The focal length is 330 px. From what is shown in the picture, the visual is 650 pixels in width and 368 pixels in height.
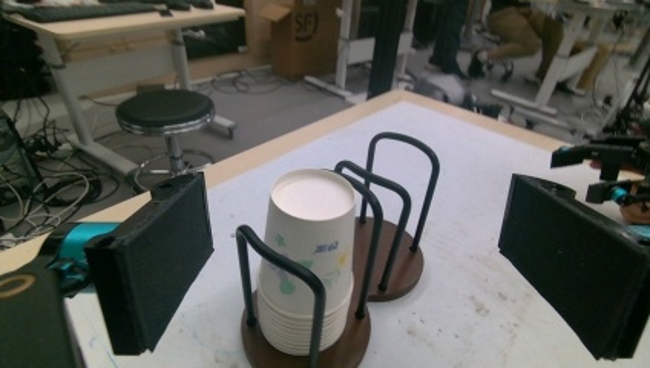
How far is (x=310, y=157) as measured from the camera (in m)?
0.509

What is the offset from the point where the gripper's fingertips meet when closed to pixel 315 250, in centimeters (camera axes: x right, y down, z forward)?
(-1.6, 3.1, 8.1)

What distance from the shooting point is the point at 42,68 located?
1.770 meters

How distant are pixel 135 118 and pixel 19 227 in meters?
0.643

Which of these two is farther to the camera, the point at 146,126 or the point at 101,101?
the point at 101,101

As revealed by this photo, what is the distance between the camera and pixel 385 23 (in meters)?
1.353

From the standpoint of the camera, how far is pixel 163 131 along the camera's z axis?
3.387 ft

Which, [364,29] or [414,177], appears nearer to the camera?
[414,177]

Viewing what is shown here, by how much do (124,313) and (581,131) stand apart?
2.512 m

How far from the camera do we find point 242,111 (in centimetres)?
202.7

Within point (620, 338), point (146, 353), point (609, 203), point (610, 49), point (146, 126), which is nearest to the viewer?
point (620, 338)

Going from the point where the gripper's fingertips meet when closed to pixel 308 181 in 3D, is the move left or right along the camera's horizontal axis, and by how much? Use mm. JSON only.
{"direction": "left", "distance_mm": 20}

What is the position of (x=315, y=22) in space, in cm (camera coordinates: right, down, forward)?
(-7.4, -114.8, 235.2)

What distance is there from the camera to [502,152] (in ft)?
1.877

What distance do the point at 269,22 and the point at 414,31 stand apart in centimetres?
168.3

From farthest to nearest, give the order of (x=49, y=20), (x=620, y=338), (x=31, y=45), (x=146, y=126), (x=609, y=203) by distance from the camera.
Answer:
(x=31, y=45) → (x=49, y=20) → (x=146, y=126) → (x=609, y=203) → (x=620, y=338)

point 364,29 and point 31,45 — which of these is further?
point 364,29

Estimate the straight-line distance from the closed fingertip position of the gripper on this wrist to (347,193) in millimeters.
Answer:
101

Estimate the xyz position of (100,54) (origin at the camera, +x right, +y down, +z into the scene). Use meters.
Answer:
(-0.942, -0.543, 1.382)

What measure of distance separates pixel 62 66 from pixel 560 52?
274.0 centimetres

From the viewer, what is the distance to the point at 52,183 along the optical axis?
1.379 meters

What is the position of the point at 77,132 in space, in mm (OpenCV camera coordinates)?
(-1087, -225, 1446)

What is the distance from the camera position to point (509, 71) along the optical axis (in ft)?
9.340

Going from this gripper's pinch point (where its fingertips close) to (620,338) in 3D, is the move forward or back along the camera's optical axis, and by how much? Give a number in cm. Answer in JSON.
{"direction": "back", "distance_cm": 4.8}

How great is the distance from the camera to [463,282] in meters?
0.332

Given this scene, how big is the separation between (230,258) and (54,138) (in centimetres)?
178.9

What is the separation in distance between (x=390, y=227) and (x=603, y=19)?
110.38 inches
